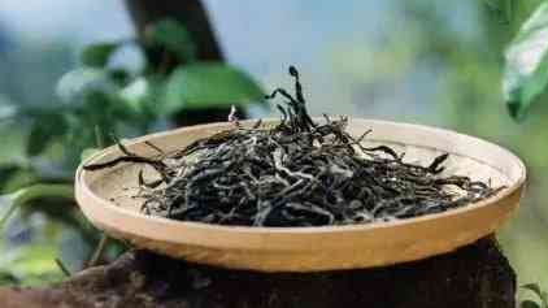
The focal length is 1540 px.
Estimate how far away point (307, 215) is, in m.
0.828
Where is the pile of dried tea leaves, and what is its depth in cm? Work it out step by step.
Pixel: (296, 177)
Opposite edges: (90, 165), (495, 189)
Size in the image = sqrt((495 - 90)^2 + (189 - 165)^2) = 406 px
True size: about 23.0 cm
Depth = focal length * true size / size in the image = 1540 * 23.0 / 406 = 87.2 cm
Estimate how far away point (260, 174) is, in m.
0.865
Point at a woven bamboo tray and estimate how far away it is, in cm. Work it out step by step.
Pixel: (325, 239)
Opposite edges: (87, 216), (520, 196)
Size in the image = sqrt((520 - 87)^2 + (216 - 196)^2) = 433 px
True size: about 22.6 cm
Depth = focal length * true size / size in the image = 1540 * 22.6 / 433 = 80.4 cm
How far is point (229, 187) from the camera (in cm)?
85.0
